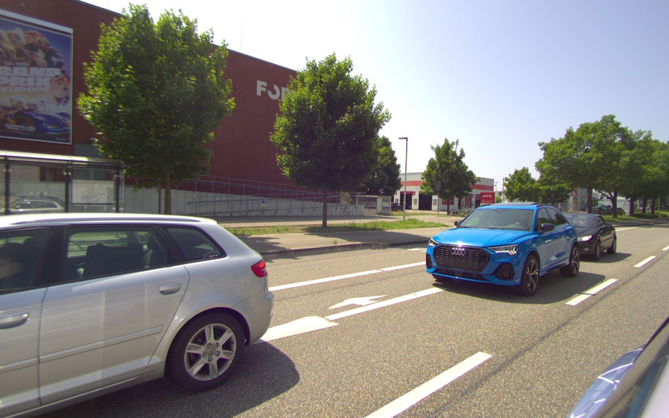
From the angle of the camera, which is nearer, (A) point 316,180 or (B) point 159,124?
(B) point 159,124

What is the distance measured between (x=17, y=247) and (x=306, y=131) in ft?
45.8

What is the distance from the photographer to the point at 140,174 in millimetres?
12142

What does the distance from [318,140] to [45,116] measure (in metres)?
16.0

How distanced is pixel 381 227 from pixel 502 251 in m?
12.6

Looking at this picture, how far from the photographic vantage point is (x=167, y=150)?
11240 millimetres

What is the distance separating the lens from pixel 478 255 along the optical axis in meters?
6.02

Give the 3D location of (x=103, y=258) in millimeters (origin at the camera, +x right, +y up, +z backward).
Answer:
(-2049, -419, -3071)

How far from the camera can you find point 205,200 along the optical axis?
23.5 meters

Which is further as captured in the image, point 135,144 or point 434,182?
point 434,182

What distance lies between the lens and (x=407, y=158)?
76.9ft

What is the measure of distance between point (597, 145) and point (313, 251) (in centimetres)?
3514

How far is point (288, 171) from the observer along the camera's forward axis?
16404mm

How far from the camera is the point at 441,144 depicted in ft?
135

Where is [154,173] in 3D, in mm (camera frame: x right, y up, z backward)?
(-6426, 1201, -12316)

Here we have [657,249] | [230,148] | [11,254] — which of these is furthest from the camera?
[230,148]

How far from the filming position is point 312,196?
1246 inches

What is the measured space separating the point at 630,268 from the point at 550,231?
12.8 feet

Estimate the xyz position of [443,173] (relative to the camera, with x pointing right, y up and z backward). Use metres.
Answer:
(12.22, 3.86, -39.31)

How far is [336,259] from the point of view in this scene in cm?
987

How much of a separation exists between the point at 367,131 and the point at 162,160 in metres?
8.92

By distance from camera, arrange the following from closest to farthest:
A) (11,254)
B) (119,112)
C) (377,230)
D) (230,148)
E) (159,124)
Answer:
(11,254) → (119,112) → (159,124) → (377,230) → (230,148)

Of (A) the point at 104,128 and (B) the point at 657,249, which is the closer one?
(A) the point at 104,128
